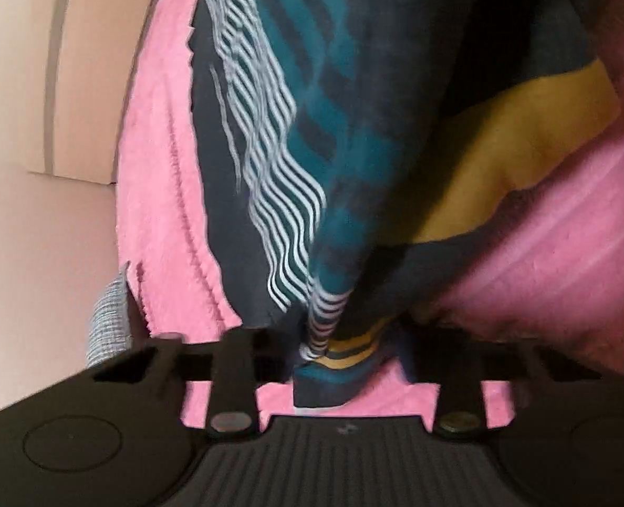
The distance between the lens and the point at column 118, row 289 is 75.0 cm.
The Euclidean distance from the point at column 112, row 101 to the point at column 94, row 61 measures 19.0 cm.
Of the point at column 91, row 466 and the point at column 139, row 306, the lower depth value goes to the point at column 91, row 466.
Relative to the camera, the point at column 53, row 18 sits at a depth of 88.0 cm.
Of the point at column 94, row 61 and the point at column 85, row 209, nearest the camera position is the point at column 94, row 61.
